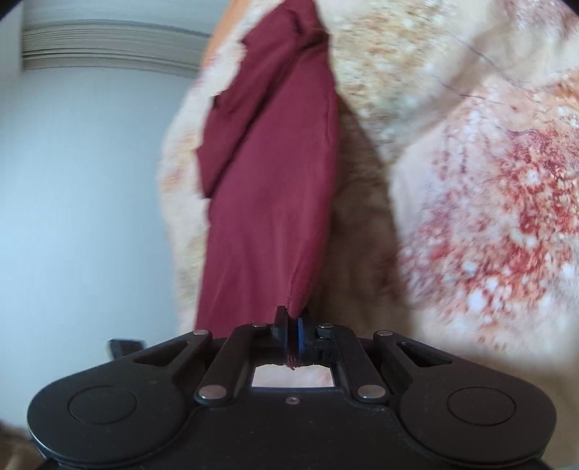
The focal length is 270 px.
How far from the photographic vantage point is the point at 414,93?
17.8cm

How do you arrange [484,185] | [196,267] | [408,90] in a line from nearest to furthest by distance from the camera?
[484,185]
[408,90]
[196,267]

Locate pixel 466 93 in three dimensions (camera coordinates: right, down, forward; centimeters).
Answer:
(13.0, -11.4, 14.9)

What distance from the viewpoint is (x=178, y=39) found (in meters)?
1.777

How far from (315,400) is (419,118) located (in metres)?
0.213

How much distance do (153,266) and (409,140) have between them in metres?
1.709

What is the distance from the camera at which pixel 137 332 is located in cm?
137.9

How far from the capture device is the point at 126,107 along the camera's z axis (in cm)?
177.0

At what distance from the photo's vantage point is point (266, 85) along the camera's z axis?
34.1cm

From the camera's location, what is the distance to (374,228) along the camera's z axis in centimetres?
22.2

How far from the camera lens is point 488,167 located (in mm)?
134

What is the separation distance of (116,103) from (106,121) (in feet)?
0.764

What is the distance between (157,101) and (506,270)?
8.545 ft

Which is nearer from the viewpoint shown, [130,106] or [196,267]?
[196,267]

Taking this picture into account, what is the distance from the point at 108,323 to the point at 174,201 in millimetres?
1062

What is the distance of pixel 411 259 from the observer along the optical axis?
190 mm

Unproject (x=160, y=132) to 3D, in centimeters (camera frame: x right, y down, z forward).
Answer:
(-108.8, -91.5, 187.7)

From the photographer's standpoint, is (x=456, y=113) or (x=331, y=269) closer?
(x=456, y=113)

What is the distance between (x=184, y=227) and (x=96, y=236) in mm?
1147

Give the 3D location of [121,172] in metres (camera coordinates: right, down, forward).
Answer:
(-1.242, -0.521, 1.621)

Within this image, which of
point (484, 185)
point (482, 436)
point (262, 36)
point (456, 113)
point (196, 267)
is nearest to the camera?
point (482, 436)

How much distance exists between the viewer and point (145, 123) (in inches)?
72.06

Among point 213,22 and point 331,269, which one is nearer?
point 331,269
